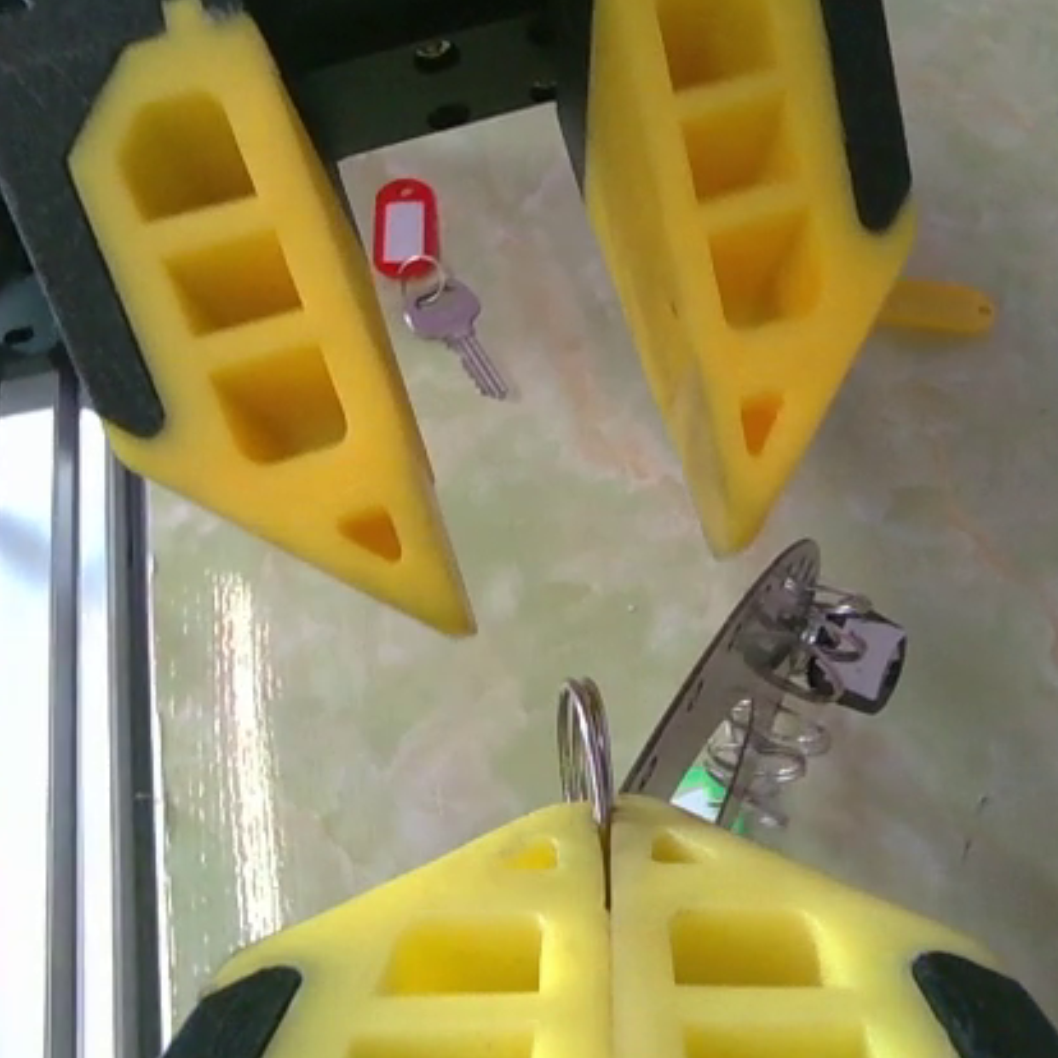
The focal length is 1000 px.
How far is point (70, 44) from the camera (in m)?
0.089
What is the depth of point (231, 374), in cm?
9.4
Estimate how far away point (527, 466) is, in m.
0.327
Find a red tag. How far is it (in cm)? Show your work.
Position in the image: (407, 205)
Edges: (374, 230), (438, 230)
Span in pixels = 438 - 374 = 64 px
True span: about 2.3 cm
Depth = focal length * true span / span in pixels = 1000 * 2.3 / 64 = 35.9 cm
